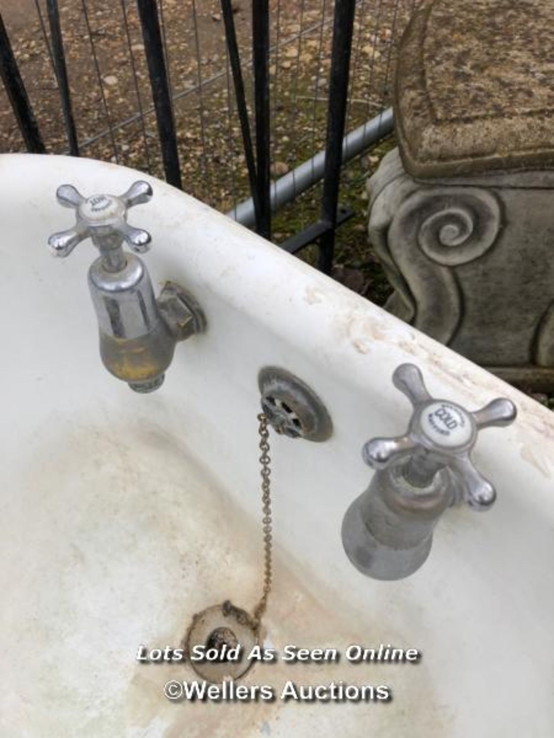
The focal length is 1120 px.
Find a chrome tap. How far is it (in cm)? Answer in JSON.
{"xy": [417, 480], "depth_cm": 68.8}
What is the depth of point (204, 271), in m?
0.834
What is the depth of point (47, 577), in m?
1.014
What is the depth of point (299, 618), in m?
0.984
